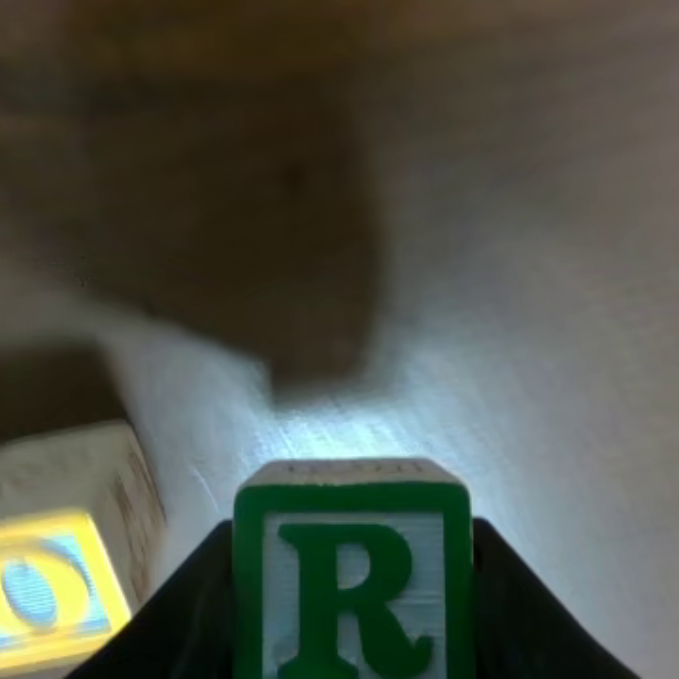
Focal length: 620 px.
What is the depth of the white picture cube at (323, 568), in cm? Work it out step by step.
True size: about 2.9 cm
Endpoints: (234, 568), (470, 568)
Apparent size = 470 - 234 = 236 px
Distance = focal length * true size / apparent size = 620 * 2.9 / 236 = 7.6 cm
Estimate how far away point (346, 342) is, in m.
0.125
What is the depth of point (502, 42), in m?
0.107
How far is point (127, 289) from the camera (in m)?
0.117
